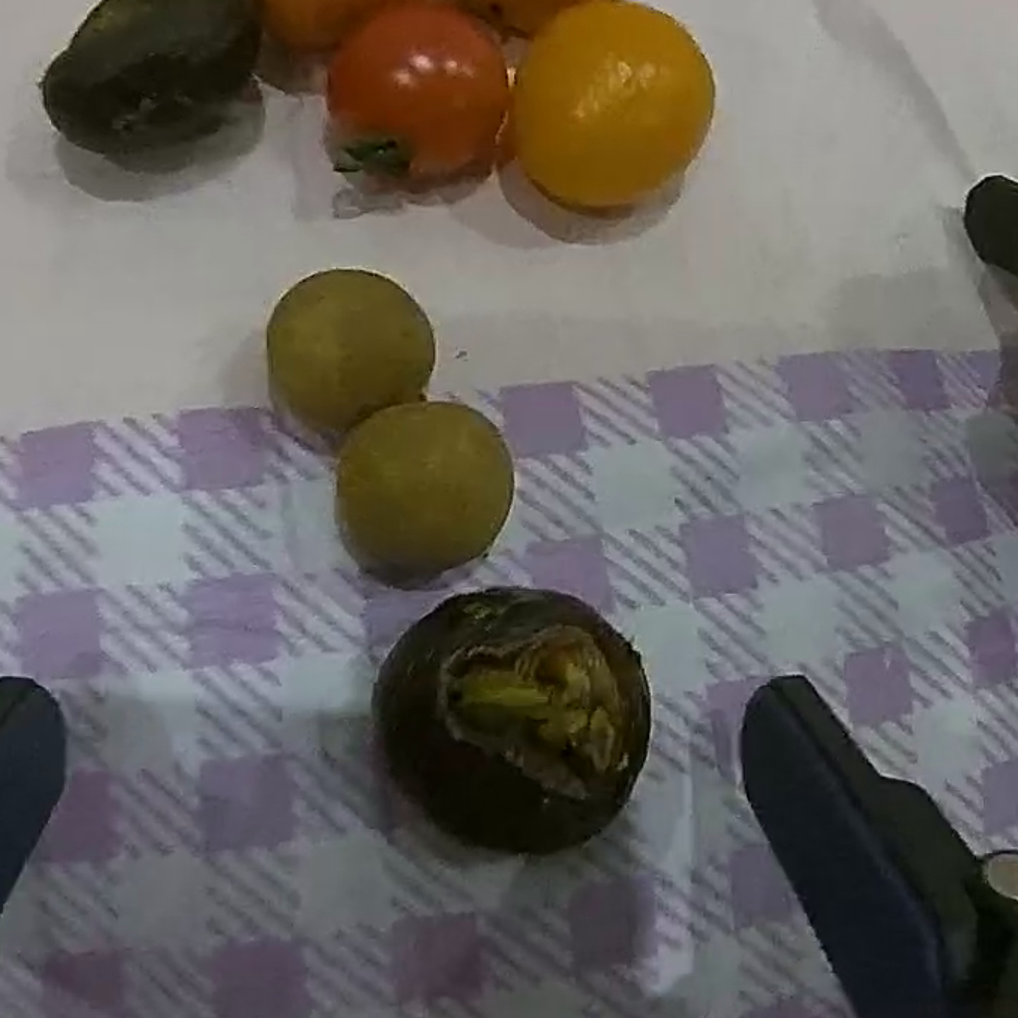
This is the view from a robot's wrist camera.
Q1. Which has less clearance from the photo's bottom edge, the green fruit seen at (348,338) or the dark fruit seen at (514,709)?
A1. the dark fruit

Q2. After releasing the green fruit seen at (348,338), which way in the camera image should the wrist move to get to the dark fruit seen at (514,709), left or right?
A2. right

Q3. If I drag the green fruit seen at (348,338) straight away from the dark fruit seen at (514,709), which way does it move in the image, right or left?
A3. left

Q4. Scanning this photo from bottom to top, which of the green fruit seen at (348,338) or the dark fruit seen at (514,709) do you reach last?
A4. the green fruit

